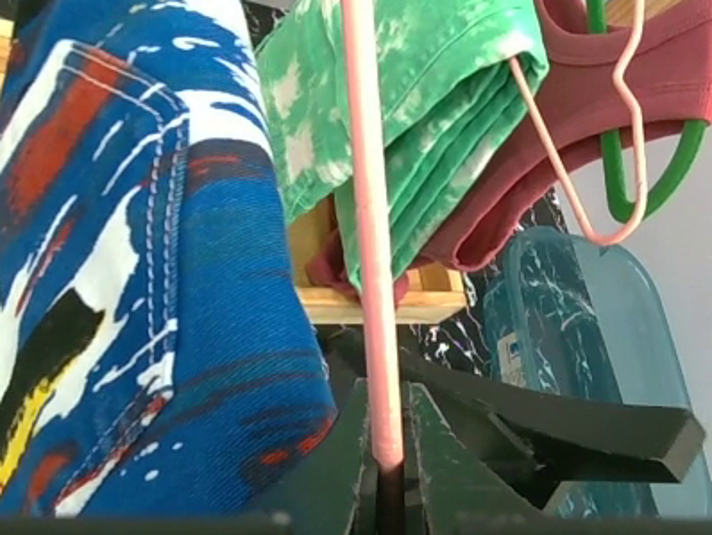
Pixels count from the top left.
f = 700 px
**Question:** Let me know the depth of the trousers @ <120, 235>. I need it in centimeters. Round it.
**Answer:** 18 cm

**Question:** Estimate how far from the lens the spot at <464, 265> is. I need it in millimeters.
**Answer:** 486 mm

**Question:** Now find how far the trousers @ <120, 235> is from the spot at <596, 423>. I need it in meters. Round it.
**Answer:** 0.14 m

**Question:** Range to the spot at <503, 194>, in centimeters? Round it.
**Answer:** 47 cm

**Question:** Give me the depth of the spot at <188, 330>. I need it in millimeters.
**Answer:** 158 mm

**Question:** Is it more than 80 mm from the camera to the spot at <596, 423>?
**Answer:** yep

